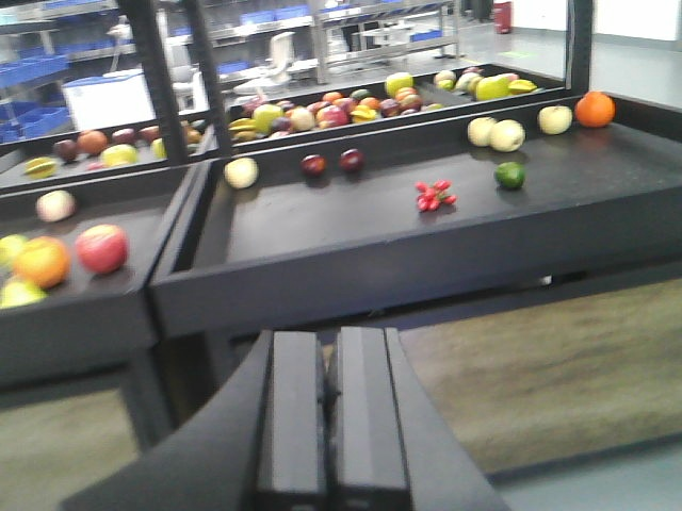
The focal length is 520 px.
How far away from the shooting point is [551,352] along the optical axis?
1026mm

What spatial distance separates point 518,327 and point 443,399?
0.666ft

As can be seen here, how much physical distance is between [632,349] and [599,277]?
0.627 feet

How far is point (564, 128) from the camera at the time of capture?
55.16 inches

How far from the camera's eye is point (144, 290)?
796 mm

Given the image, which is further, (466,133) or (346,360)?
(466,133)

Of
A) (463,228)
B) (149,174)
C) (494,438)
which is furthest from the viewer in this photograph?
(149,174)

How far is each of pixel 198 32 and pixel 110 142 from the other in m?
0.91

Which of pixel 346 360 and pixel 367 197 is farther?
pixel 367 197

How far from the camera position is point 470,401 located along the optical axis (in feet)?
3.44

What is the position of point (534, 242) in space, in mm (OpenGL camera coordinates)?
(329, -16, -846)

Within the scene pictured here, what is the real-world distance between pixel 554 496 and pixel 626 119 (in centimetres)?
95.7

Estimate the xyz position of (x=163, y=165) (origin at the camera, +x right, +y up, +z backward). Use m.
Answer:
(-0.466, 0.188, -1.482)

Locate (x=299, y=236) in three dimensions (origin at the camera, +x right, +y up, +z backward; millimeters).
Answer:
(-58, -9, -1042)

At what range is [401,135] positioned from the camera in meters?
1.47

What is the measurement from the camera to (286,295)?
0.83 m

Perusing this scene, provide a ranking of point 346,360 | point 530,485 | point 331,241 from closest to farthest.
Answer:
1. point 346,360
2. point 331,241
3. point 530,485

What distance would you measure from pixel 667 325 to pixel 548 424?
30.5cm

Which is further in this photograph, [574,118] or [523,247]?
[574,118]

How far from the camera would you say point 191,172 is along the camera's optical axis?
135.8 cm

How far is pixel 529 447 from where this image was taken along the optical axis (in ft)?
3.64

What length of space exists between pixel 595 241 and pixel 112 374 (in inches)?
33.17

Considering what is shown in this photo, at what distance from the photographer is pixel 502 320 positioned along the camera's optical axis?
986mm
